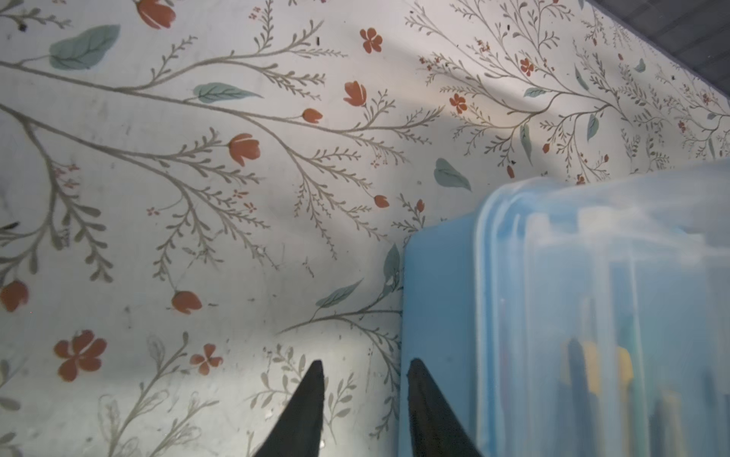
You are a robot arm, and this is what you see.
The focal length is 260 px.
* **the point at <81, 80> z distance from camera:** 11.4 cm
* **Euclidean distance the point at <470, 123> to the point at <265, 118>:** 14.4 cm
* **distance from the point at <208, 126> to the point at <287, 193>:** 4.9 cm
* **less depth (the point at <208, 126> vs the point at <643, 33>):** the point at <208, 126>
